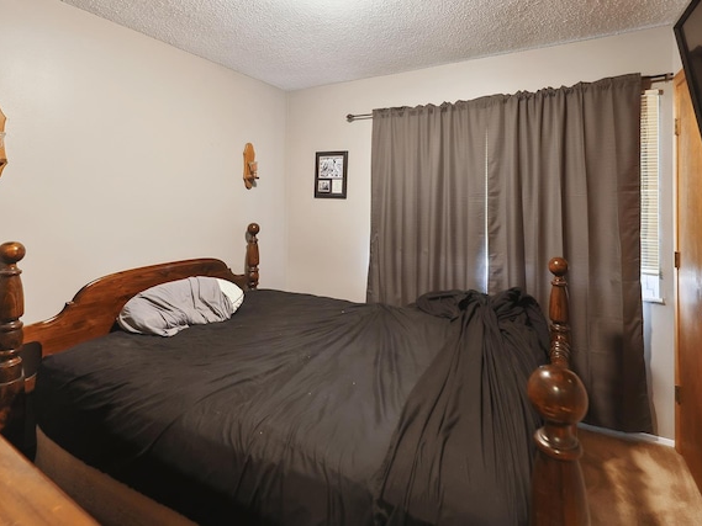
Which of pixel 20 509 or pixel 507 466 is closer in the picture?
pixel 20 509

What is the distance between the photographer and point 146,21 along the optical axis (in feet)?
7.77

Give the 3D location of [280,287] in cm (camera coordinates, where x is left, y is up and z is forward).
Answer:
(68, -24, 383)

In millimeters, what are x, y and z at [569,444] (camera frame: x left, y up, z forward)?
(-404, -336, 739)

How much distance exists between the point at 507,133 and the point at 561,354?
1592mm

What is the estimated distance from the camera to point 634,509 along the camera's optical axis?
1970 mm

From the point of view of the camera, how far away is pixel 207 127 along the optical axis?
298 centimetres

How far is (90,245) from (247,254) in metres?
1.24

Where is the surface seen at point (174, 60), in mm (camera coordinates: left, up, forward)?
(1208, 1386, 2730)

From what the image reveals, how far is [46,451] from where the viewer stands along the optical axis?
73.0 inches

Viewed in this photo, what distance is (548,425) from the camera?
75 centimetres

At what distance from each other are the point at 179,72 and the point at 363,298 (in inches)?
86.7

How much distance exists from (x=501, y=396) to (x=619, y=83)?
220 centimetres

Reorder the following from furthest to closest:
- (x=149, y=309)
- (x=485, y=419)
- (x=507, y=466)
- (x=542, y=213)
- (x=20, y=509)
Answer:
(x=542, y=213), (x=149, y=309), (x=485, y=419), (x=507, y=466), (x=20, y=509)

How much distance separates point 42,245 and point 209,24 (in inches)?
62.2

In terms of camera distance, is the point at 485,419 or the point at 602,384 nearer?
the point at 485,419

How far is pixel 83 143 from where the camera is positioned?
225 cm

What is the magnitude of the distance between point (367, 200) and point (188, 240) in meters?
1.46

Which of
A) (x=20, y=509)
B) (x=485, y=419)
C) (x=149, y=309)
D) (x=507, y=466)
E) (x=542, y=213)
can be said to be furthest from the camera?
(x=542, y=213)

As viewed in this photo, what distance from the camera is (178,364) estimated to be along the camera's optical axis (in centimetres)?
177

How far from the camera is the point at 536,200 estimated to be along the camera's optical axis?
265 cm

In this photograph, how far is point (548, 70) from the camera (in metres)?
2.69
